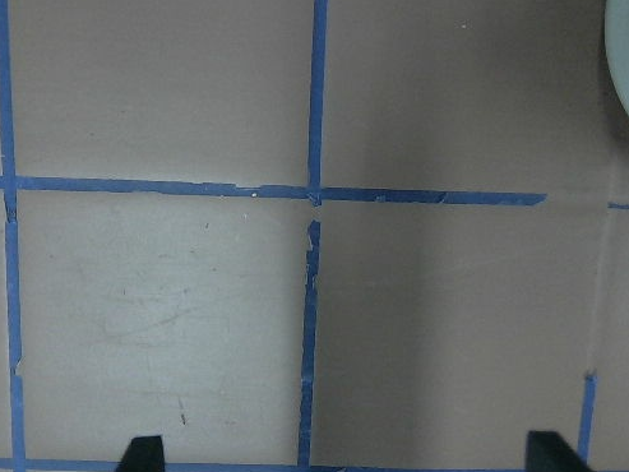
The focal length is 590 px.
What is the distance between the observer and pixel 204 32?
441 millimetres

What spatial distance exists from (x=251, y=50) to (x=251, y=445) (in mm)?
323

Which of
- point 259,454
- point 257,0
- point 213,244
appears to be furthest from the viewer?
point 259,454

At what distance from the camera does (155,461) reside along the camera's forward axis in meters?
0.135

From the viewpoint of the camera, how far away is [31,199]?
455mm

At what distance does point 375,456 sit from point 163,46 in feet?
1.233

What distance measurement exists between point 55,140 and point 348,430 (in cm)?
33.4

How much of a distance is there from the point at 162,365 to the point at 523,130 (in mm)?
345

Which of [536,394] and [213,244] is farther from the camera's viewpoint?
[536,394]

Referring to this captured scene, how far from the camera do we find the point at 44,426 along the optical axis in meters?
0.487

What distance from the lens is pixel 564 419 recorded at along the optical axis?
50.9cm

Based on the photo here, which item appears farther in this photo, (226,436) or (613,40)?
(226,436)

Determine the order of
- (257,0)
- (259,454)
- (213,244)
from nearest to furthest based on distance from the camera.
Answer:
(257,0), (213,244), (259,454)

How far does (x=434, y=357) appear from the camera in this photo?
1.621 ft

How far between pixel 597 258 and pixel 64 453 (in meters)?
0.471

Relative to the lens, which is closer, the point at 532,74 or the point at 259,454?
the point at 532,74

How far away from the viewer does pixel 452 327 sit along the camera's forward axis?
0.490m

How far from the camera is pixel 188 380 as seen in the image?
0.486 meters

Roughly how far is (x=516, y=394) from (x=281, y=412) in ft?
0.651

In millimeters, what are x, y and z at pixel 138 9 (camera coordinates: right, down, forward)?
(-132, -169, 436)

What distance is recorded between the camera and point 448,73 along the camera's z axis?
17.93 inches

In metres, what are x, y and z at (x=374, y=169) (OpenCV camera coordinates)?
(0.047, -0.053, 0.465)

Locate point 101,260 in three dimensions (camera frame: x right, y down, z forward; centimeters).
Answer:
(-17.0, 2.0, 46.6)
